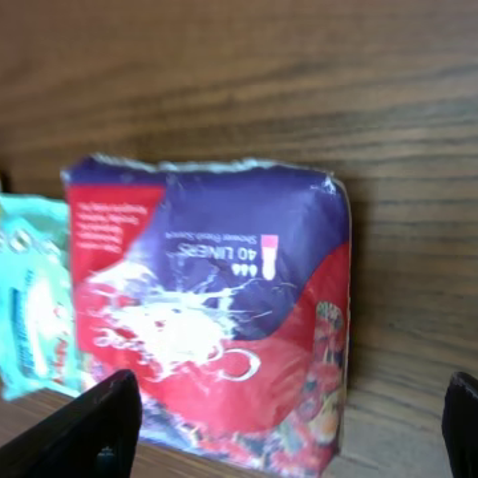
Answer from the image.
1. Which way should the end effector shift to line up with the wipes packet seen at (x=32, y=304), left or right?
Left.
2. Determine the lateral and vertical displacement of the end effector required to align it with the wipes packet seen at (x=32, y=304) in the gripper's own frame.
Left 0.145 meters, then down 0.063 meters.
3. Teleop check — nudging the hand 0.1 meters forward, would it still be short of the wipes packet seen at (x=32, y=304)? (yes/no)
Yes.
